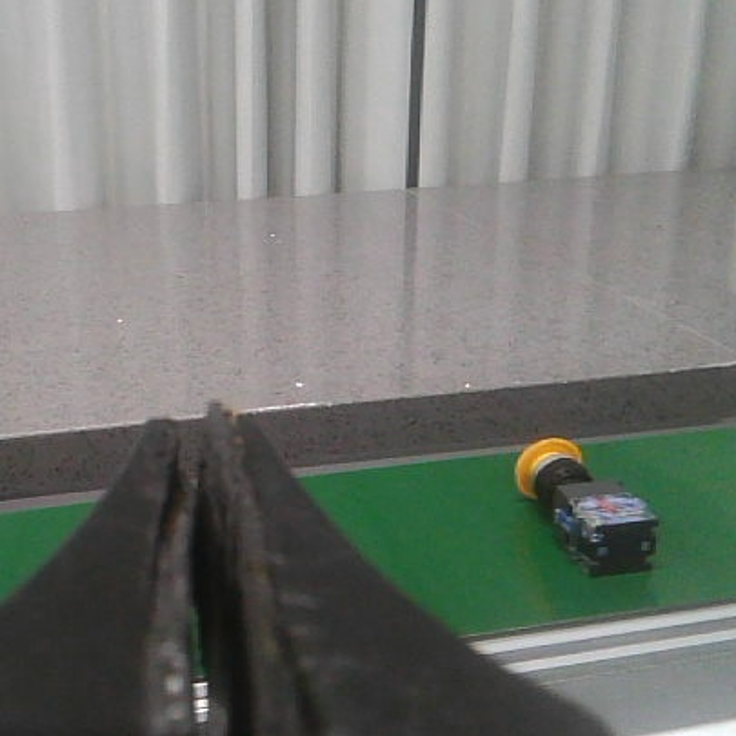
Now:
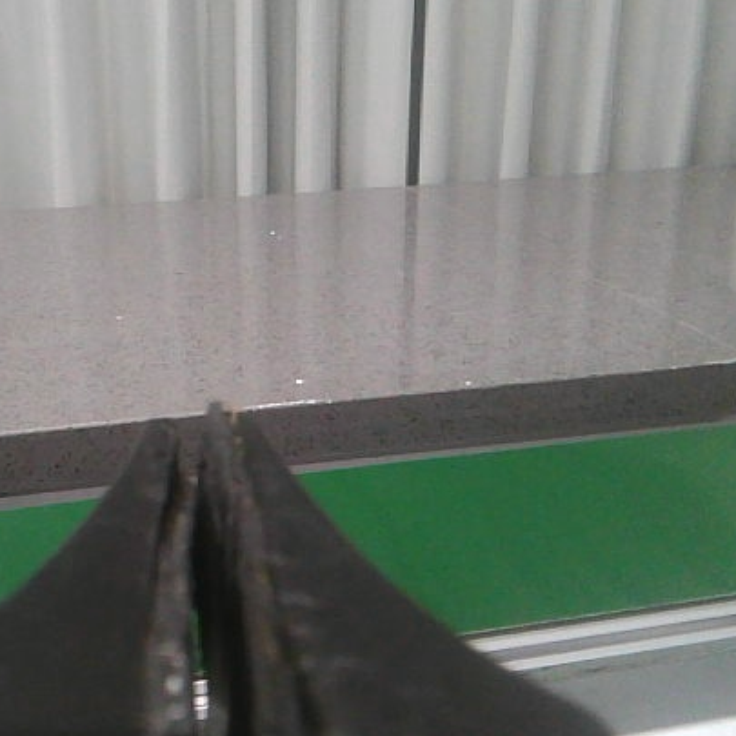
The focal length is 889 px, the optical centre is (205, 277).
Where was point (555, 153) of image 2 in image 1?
[554, 156]
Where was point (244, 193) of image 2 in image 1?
[244, 196]
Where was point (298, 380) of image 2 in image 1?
[299, 383]
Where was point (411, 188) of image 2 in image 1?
[411, 191]
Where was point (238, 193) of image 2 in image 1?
[239, 196]
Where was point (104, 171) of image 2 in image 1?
[104, 174]
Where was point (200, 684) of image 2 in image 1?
[200, 686]
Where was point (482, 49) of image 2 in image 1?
[482, 53]
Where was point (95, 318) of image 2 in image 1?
[95, 321]
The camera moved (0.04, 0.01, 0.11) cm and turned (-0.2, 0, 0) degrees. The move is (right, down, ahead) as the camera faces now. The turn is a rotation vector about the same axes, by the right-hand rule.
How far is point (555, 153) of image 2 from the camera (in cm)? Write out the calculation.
Same point in image 1: (554, 156)
Lens distortion: small
Without the rotation = (554, 156) rotated by (0.2, 0, 0) degrees = (554, 153)
Disparity in x = 554 - 555 = -1 px, too small to triangulate
Depth by eye ≈ 128.0 cm
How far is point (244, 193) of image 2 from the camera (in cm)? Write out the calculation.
Same point in image 1: (244, 196)
Lens distortion: small
Without the rotation = (244, 196) rotated by (0.2, 0, 0) degrees = (244, 193)
Disparity in x = 244 - 244 = 0 px, too small to triangulate
Depth by eye ≈ 120.3 cm
